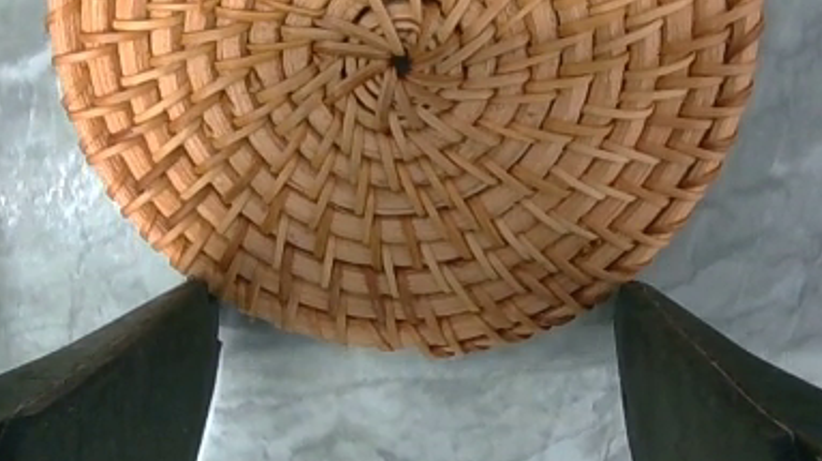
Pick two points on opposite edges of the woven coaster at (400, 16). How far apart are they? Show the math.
Real size: about 10.6 cm
Edge pixels: (48, 19), (762, 19)
Apparent size = 762 - 48 = 714 px
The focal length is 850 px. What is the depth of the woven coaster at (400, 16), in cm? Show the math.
Depth = focal length * real size / apparent size = 850 * 10.6 / 714 = 12.6 cm
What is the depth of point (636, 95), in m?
0.129
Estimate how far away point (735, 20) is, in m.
0.124
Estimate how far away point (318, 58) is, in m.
0.129
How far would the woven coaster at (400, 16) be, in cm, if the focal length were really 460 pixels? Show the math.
Depth = focal length * real size / apparent size = 460 * 10.6 / 714 = 6.8 cm
